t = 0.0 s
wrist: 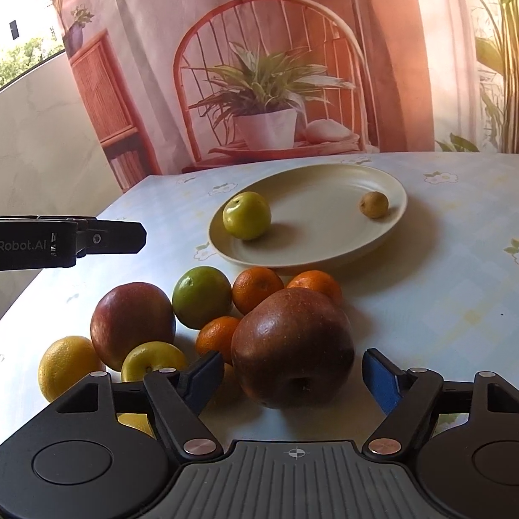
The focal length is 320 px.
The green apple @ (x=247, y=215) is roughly 4.7 centimetres across.
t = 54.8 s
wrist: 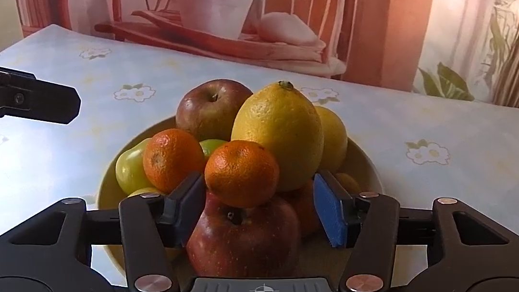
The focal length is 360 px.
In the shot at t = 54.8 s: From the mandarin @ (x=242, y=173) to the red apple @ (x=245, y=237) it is 3.1 centimetres.
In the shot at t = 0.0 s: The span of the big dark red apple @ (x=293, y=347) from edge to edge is 5.4 centimetres.
